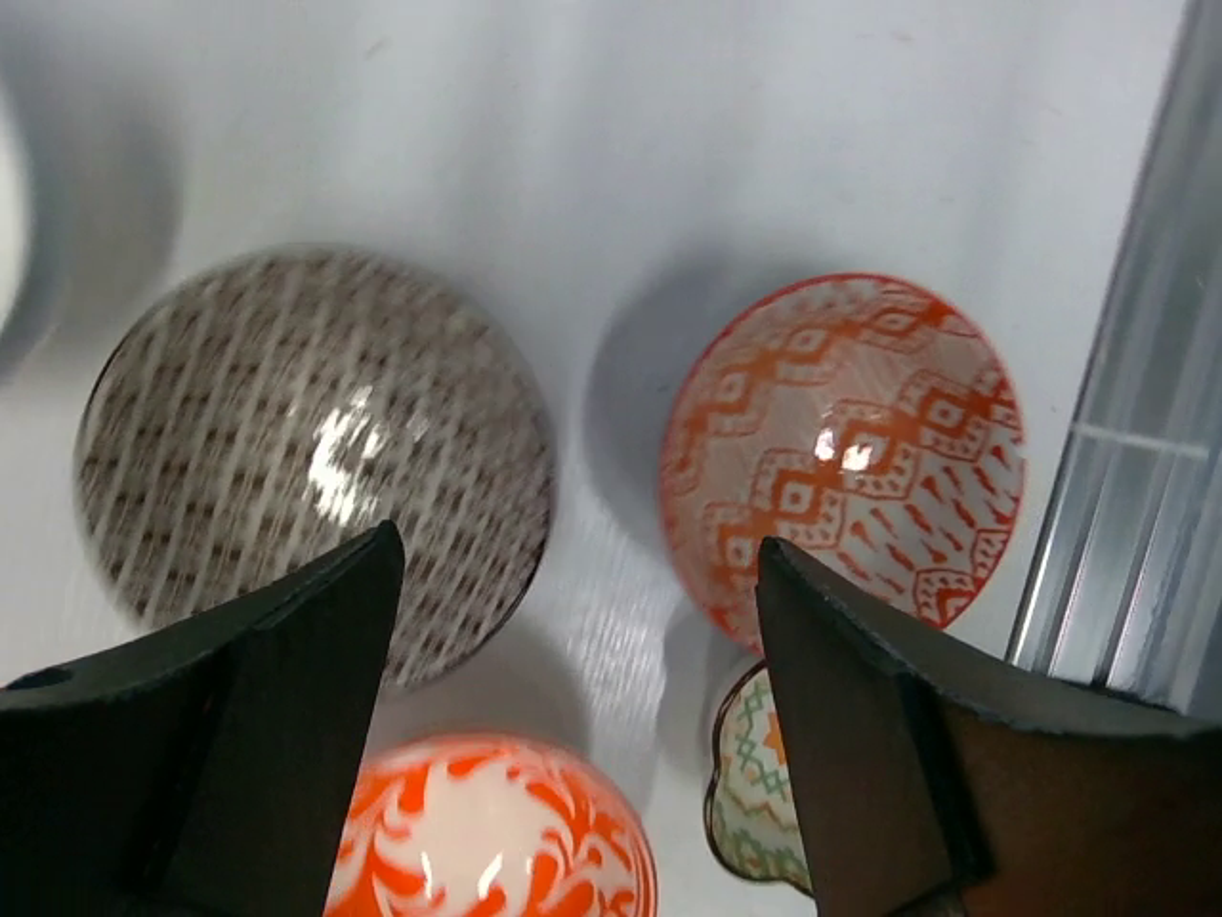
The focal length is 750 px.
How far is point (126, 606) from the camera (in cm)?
18.4
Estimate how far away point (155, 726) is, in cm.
7.1
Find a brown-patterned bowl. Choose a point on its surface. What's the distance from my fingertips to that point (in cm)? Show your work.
Where the fingertips would meet: pixel (578, 552), depth ≈ 14.9 cm
Brown-patterned bowl: pixel (308, 396), depth ≈ 20.4 cm
Ahead = object depth − fingertip depth = 20.4 − 14.9 = 5.5 cm
Right of the fingertips ≈ -7.6 cm
Down from the fingertips ≈ -3.6 cm
Straight-line distance = √(ahead² + right² + down²) = √(5.5² + (-7.6)² + (-3.6)²) = 10.0 cm
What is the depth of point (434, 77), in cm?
23.8
